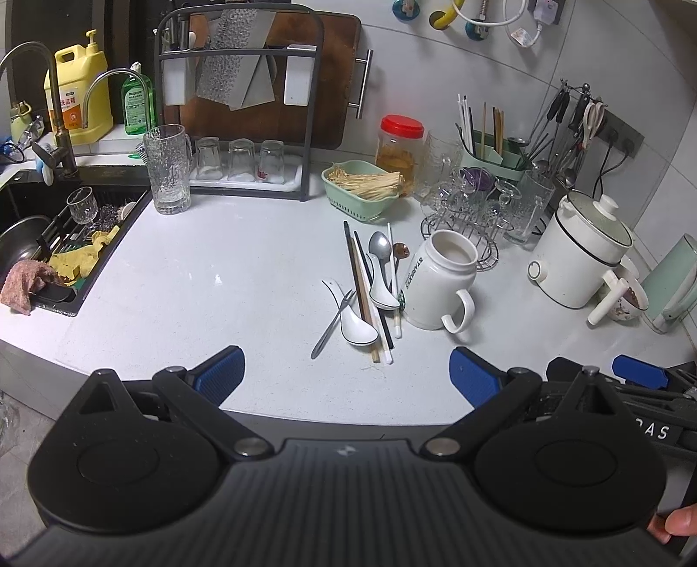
1. Give me the direct distance from the red-lidded jar at (398, 144) to the metal spoon at (378, 246).
Around 0.242 metres.
2. Out of the white ceramic spoon at (358, 328) and the green basket at (361, 187), which is closer in?
The white ceramic spoon.
3. I need to know if the white counter at (218, 283) is closer than 0.7 metres to the camera. Answer yes or no.
Yes.
4. Tell me how far into the scene the red-lidded jar at (398, 144) sits, measured from the camera.
Around 0.629 metres.
5. How much distance separates the camera from the fork at (333, 322)?
Around 0.439 metres.
6. Figure out whether point (461, 97) or the empty white mug at (440, 285) is nearer the camera.
The empty white mug at (440, 285).
7. Tell me if point (149, 120) is farther away than point (129, 70). Answer yes or no.
Yes.
8. Estimate how far from the lens point (468, 147) is.
Around 0.622 metres.
